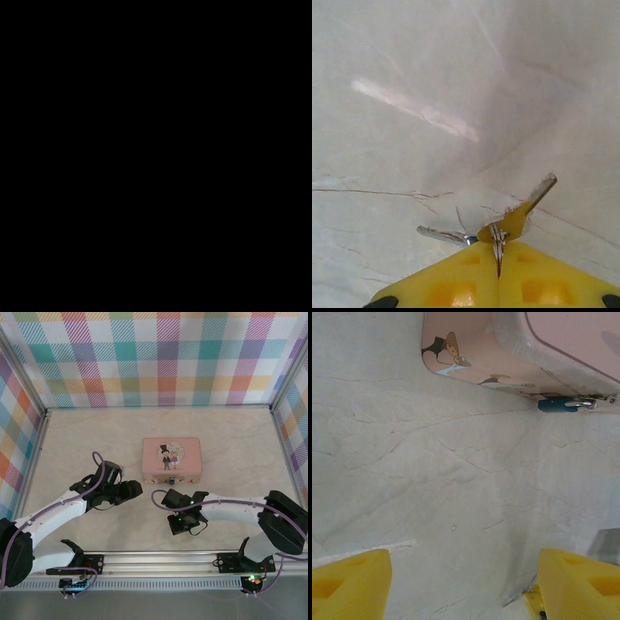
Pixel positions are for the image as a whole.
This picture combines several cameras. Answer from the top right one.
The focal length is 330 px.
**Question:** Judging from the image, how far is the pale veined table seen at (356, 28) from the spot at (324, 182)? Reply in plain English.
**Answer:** The pale veined table seen at (356, 28) and the spot at (324, 182) sit about 2.1 inches from each other.

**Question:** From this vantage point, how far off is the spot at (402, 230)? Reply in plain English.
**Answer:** The spot at (402, 230) has a depth from the camera of 4.4 inches.

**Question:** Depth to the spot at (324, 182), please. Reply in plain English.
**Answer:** The camera is separated from the spot at (324, 182) by 4.5 inches.

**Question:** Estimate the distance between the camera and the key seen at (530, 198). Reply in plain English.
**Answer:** Measured from the camera, the key seen at (530, 198) is 3.7 inches away.

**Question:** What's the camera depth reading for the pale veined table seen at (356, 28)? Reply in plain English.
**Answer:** The estimated depth of the pale veined table seen at (356, 28) from the camera is 3.5 inches.

